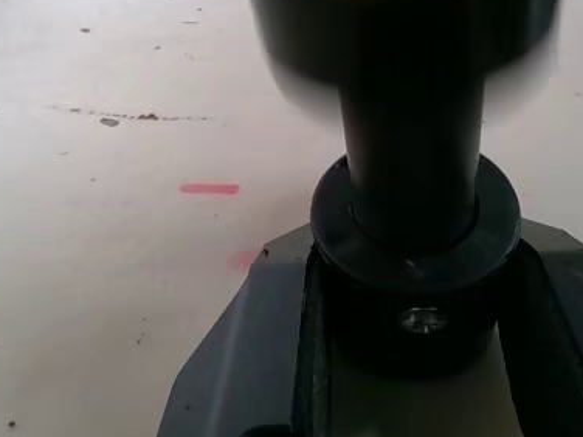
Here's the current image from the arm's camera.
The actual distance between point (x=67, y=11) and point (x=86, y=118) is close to 5.4 centimeters.
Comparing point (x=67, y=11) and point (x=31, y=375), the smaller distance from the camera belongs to point (x=31, y=375).
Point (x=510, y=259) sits 8.1 centimeters from the camera.
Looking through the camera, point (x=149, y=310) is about 10.7 centimeters away.
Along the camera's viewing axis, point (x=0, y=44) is 17.0 centimeters out.
